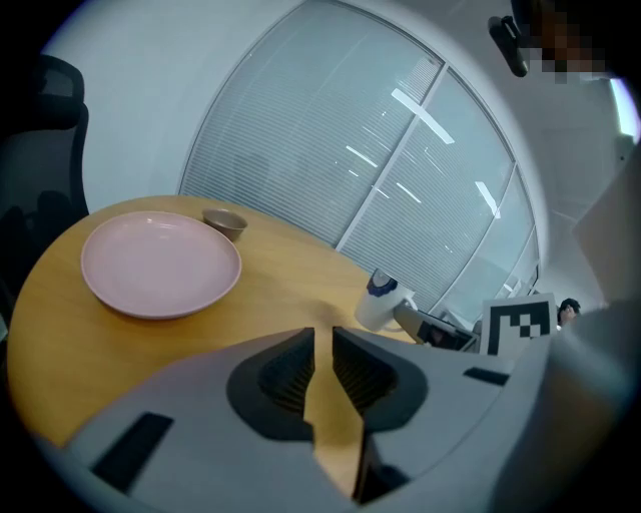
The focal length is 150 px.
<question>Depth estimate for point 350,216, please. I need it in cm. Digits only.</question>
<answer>82.1</answer>
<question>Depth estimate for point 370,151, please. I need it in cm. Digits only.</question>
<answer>69.4</answer>
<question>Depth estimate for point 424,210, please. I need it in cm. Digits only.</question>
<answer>80.8</answer>
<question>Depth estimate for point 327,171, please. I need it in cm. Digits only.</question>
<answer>72.7</answer>
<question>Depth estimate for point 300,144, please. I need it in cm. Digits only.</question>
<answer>66.8</answer>
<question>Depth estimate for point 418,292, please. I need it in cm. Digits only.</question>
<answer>101.7</answer>
